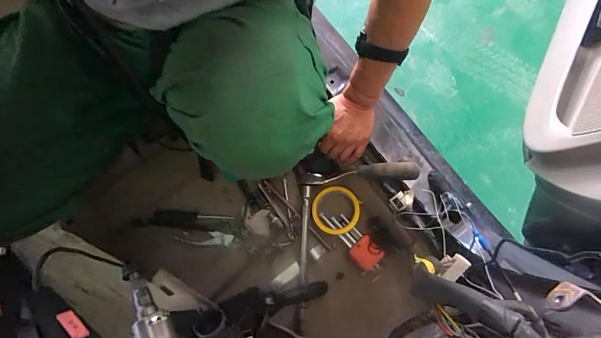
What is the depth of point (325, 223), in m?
0.621
